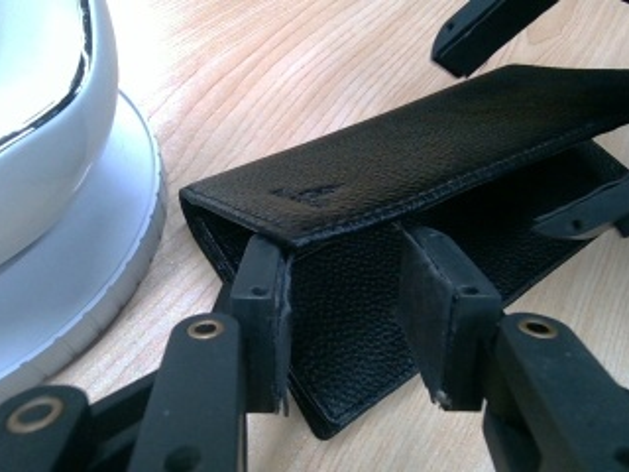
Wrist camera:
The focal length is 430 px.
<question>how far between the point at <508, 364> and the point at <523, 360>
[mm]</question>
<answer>4 millimetres</answer>
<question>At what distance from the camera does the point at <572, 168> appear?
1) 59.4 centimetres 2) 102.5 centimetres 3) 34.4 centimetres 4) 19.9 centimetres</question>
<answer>4) 19.9 centimetres</answer>
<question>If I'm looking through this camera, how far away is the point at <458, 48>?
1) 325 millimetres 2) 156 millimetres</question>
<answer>2) 156 millimetres</answer>
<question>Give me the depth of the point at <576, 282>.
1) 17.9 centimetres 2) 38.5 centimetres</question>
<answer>1) 17.9 centimetres</answer>
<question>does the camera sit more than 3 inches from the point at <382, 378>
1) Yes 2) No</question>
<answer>1) Yes</answer>
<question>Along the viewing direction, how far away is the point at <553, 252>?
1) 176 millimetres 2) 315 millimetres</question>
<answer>1) 176 millimetres</answer>
